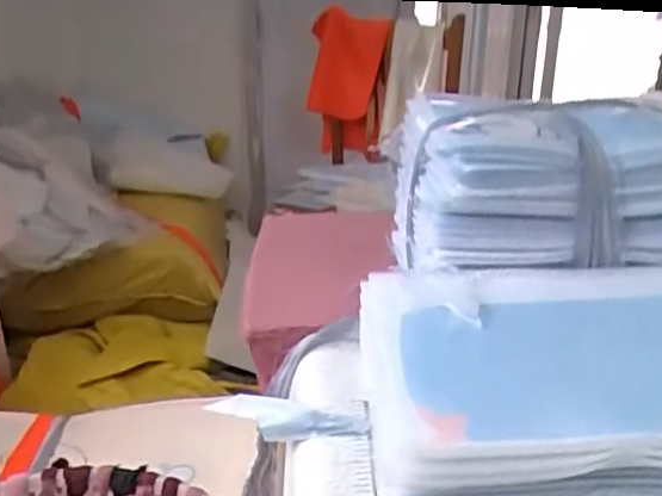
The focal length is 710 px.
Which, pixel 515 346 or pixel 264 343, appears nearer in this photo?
pixel 515 346

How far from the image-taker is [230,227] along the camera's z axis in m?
2.169

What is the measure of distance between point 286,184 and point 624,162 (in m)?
1.574

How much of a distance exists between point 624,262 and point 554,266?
52 millimetres

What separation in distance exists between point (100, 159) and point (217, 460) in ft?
2.593

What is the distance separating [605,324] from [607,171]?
128 millimetres

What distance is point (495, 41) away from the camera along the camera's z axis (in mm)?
1661

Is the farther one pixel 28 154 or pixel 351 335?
pixel 28 154

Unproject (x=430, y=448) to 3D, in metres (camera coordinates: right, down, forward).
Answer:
(0.048, 0.097, 0.338)

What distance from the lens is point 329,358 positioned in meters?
0.528

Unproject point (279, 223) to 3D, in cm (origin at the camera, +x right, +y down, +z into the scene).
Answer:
(-5.4, -2.6, 75.9)

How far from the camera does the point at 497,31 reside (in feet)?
5.393

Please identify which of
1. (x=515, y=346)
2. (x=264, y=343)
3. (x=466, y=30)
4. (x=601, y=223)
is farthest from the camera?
(x=466, y=30)

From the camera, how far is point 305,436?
0.441m

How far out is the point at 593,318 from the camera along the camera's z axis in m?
0.423

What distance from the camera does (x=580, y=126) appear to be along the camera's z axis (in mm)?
515

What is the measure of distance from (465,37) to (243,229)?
0.864m

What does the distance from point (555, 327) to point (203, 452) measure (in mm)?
938

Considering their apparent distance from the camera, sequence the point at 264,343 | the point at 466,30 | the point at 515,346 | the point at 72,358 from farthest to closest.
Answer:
1. the point at 466,30
2. the point at 72,358
3. the point at 264,343
4. the point at 515,346

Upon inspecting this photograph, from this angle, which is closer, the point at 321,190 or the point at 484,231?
the point at 484,231

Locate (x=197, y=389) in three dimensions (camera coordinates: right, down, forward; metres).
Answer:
(-0.259, 0.275, 1.390)

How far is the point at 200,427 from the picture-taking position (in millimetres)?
1217

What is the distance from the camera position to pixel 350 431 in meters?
0.436
